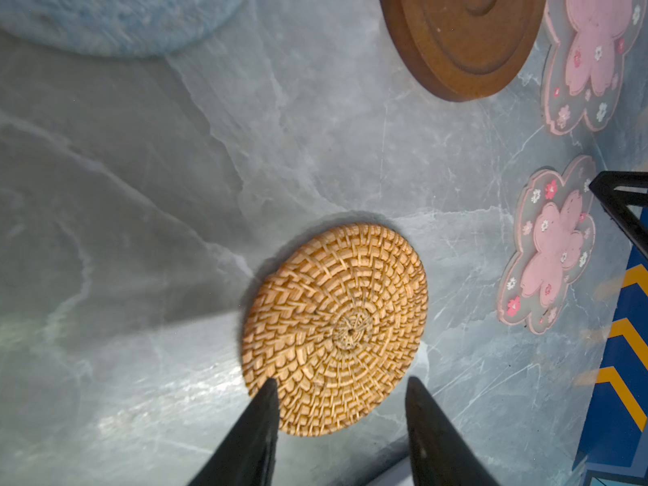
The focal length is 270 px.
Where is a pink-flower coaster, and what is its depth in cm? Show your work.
Pixel: (553, 223)
Edges: (531, 331), (570, 163)
Apparent span = √((570 - 531)² + (331 - 163)²) = 172 px
True span ≈ 14.3 cm
Depth = focal length · true span / apparent span = 270 · 14.3 / 172 = 22.4 cm
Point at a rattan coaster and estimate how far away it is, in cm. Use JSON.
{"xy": [334, 325], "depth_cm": 13.3}
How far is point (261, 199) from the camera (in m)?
0.109
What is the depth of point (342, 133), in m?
0.120
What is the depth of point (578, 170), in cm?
23.4
